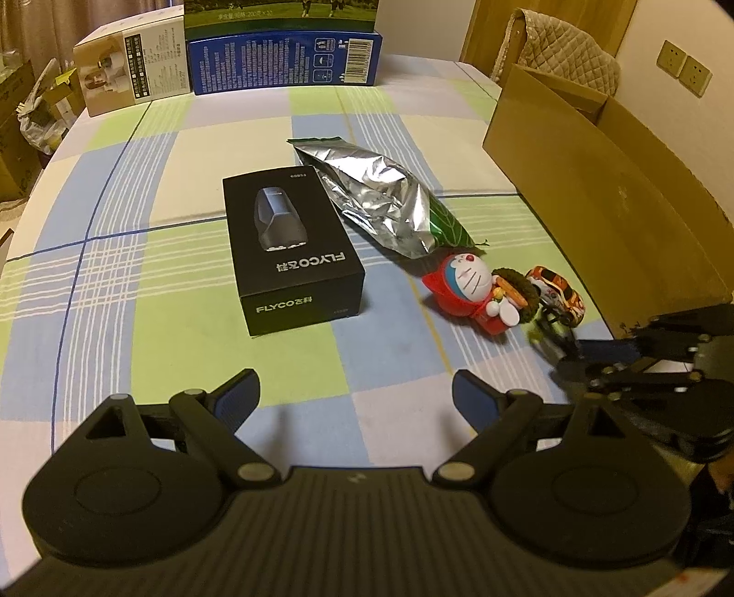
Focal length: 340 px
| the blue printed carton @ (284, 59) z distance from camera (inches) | 15.8 |
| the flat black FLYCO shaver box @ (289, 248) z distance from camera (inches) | 8.5 |
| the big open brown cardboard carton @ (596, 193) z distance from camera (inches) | 9.7 |
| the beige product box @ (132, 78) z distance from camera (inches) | 13.7 |
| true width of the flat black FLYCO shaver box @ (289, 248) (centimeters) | 7.7 |
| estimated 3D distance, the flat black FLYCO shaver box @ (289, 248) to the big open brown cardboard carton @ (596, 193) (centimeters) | 27.0 |
